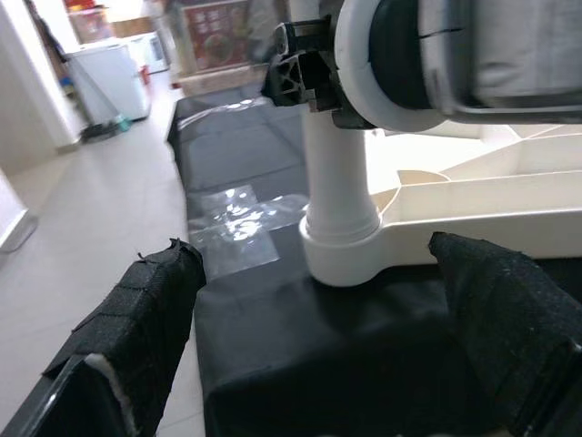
- distance from the surface at (328, 38) to the surface at (397, 96)? (in cm) Answer in JSON.
- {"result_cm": 4.1}
- From the camera, how far is the surface at (235, 119)? (in cm) Answer in JSON.
- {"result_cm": 67.4}
- The surface at (292, 321) or the surface at (356, 78), farther from camera? Answer in JSON.
- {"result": "surface at (292, 321)"}
- how far away is the surface at (95, 326) from the camera in this shot
(in cm) Answer in JSON.
- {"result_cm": 6.6}
- Let me know the depth of the surface at (397, 96). (in cm) Answer in JSON.
- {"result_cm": 14.2}
- Hey, which is nearer the camera, the surface at (352, 369) or the surface at (328, 38)? Answer in JSON.
- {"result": "surface at (328, 38)"}
- Estimate the distance that separates the surface at (352, 369) and the surface at (235, 119). (in cm) Answer in JSON.
- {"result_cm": 54.1}
